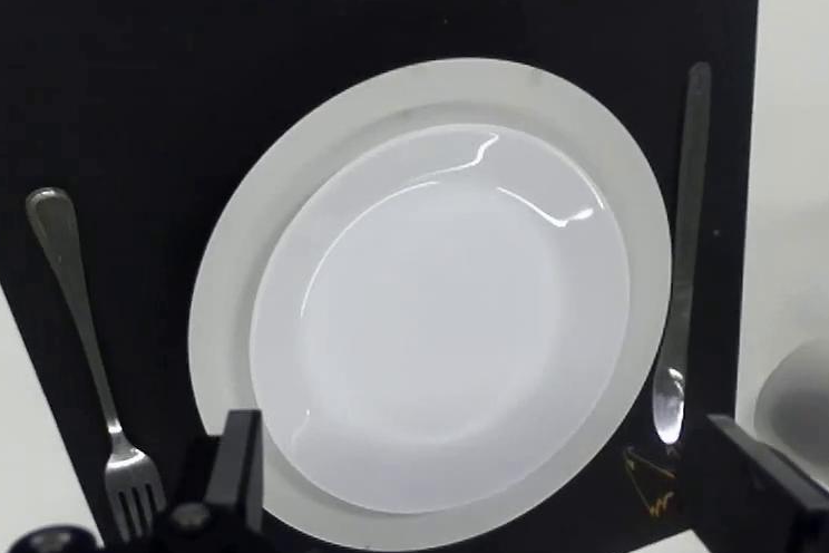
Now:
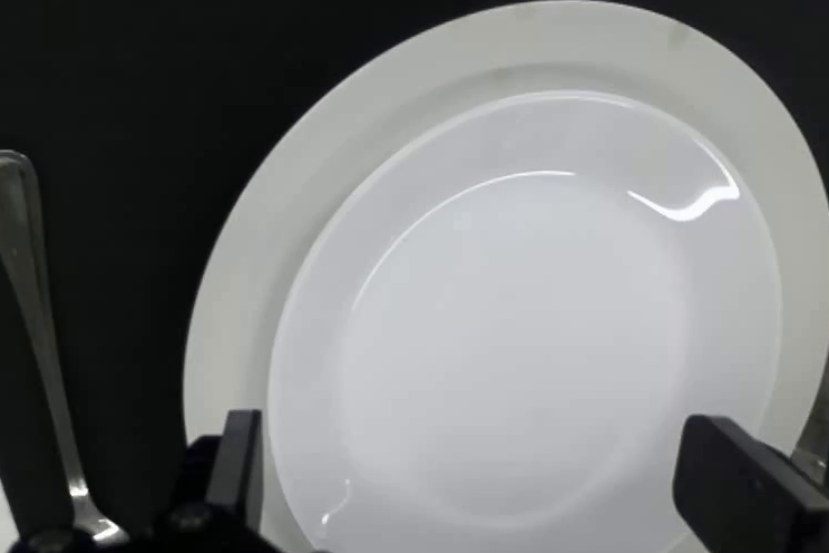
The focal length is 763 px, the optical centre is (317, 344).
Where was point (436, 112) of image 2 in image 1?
[360, 144]
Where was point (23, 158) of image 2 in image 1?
[64, 193]
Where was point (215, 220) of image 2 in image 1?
[204, 228]
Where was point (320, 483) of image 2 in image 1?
[291, 416]
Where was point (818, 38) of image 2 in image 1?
[653, 64]
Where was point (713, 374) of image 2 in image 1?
[583, 321]
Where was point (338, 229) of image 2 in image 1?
[294, 232]
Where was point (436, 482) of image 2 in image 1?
[378, 411]
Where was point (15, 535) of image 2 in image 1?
[68, 465]
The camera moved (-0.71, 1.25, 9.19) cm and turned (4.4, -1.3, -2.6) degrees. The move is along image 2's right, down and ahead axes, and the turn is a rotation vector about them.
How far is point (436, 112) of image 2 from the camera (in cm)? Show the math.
In image 1: (360, 144)
Lens distortion: small
With the camera's turn undone = (360, 144) rotated by (-4.4, 1.3, 2.6) degrees = (384, 208)
Parallax in y = 208 − 112 = 96 px
Pixels from centre = 208 − 344 = -136 px
Depth = (focal length × move down − pixels from centre × move ahead) ÷ parallax = (763 × 1.25 − (-136) × 9.19) ÷ 96 = (953.75 − (-1249.84)) ÷ 96 = 2203.59 ÷ 96 = 23.0 cm
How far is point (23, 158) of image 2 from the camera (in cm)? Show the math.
In image 1: (64, 193)
Lens distortion: small
With the camera's turn undone = (64, 193) rotated by (-4.4, 1.3, 2.6) degrees = (92, 243)
Parallax in y = 243 − 158 = 85 px
Pixels from centre = 243 − 344 = -101 px
Depth = (focal length × move down − pixels from centre × move ahead) ÷ parallax = (763 × 1.25 − (-101) × 9.19) ÷ 85 = (953.75 − (-928.19)) ÷ 85 = 1881.94 ÷ 85 = 22.1 cm
